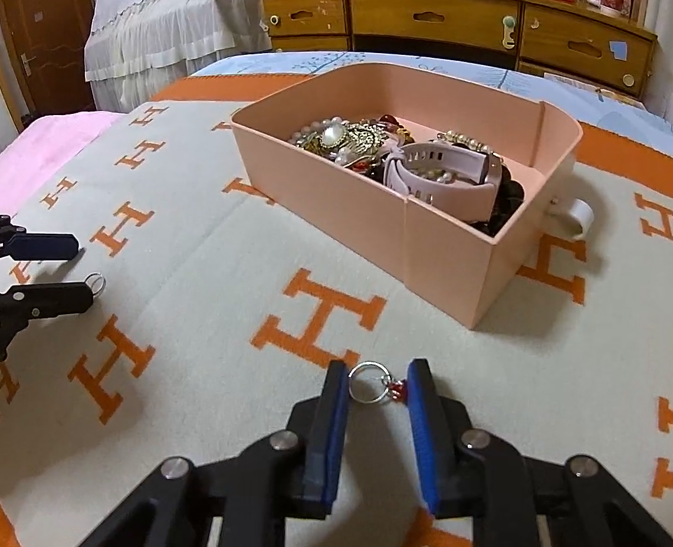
[request] I want to know how far the point at (x=386, y=399) is from the camera. In inches, please.
[reply] 4.9 inches or so.
[request] I want to know how far the point at (x=147, y=390) is from the camera. In inches, please.
[reply] 5.4 inches or so.
[request] I want to know how far the point at (x=504, y=137) is from the camera. In inches, please.
[reply] 7.9 inches or so.
[request] I want to know how far the point at (x=646, y=124) is from the camera. In inches, please.
[reply] 9.7 inches or so.
